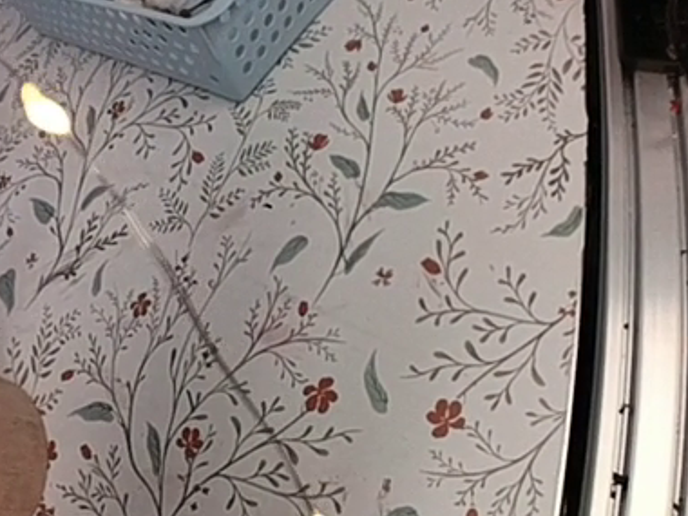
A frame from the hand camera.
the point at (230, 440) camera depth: 30.2 cm
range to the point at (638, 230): 30.2 cm
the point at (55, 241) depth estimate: 38.5 cm
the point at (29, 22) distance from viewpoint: 48.3 cm
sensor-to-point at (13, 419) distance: 30.3 cm
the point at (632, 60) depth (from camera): 34.1 cm
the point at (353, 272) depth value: 32.7 cm
